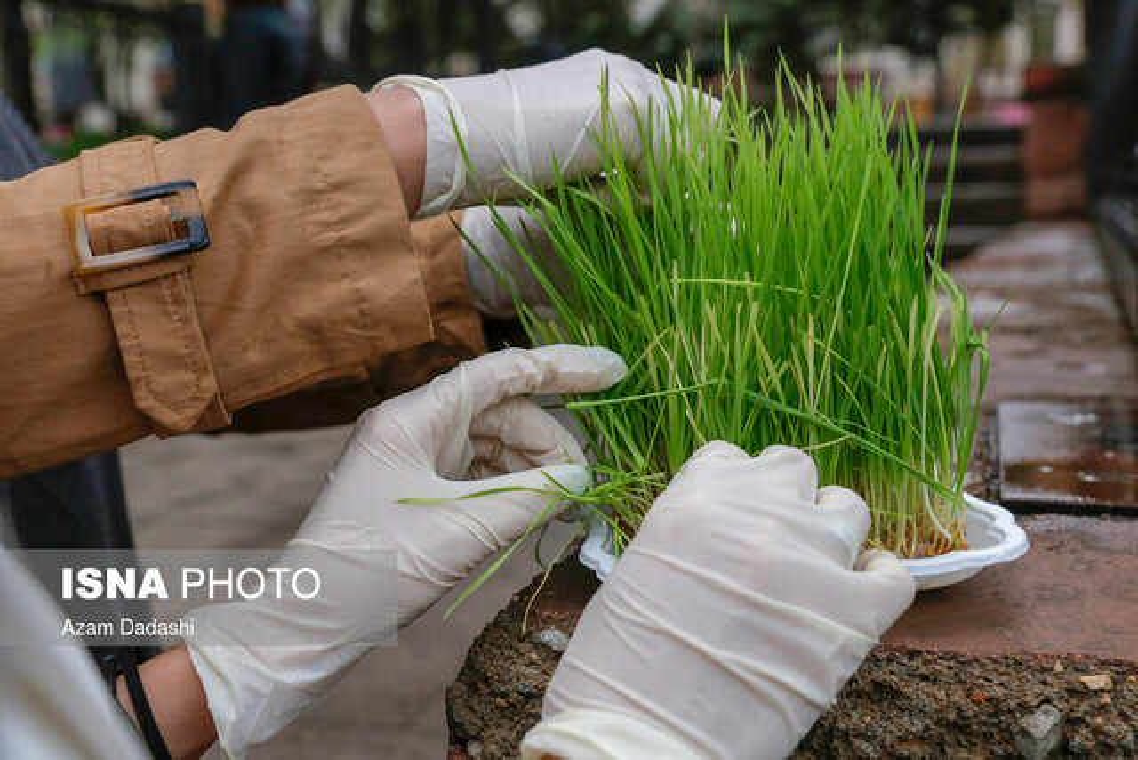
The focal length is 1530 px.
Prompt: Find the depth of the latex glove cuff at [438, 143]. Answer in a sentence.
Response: The depth is 28.9 inches.

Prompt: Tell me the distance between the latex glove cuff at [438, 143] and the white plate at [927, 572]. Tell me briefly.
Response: About 11.9 inches, straight-line.

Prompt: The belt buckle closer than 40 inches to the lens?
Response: Yes

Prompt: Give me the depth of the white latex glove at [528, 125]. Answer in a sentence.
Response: It's 29.6 inches away.

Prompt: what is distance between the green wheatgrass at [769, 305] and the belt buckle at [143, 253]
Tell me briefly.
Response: 11.0 inches

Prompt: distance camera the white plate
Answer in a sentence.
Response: It's 26.1 inches away.

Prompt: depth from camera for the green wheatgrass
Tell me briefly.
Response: Around 27.2 inches.

